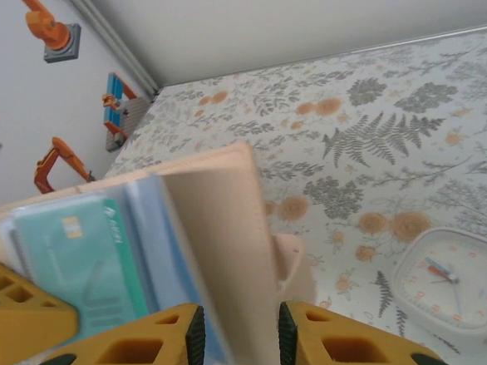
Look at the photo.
**Does the end effector need a leftward or rightward shift to align with the clock near (456, 278)?**
right

**Does the end effector need a leftward or rightward shift to align with the teal credit card near (73, 258)?**
left

**Estimate how much forward motion is left before the fingertips come level with the clock near (456, 278). (in meters) Just the number.**
0.154

